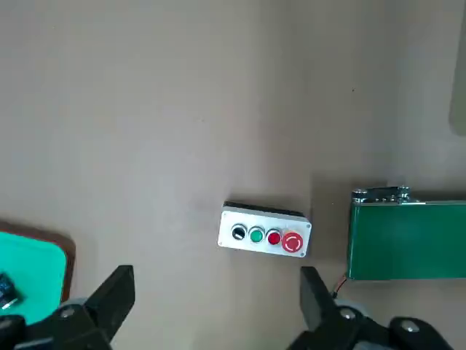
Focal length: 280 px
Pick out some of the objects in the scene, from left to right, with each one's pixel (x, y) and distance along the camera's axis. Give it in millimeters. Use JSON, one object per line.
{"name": "turquoise tray", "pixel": [36, 268], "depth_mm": 606}
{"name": "push button control box", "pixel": [253, 228], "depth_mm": 525}
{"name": "green metal box", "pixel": [392, 235], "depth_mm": 535}

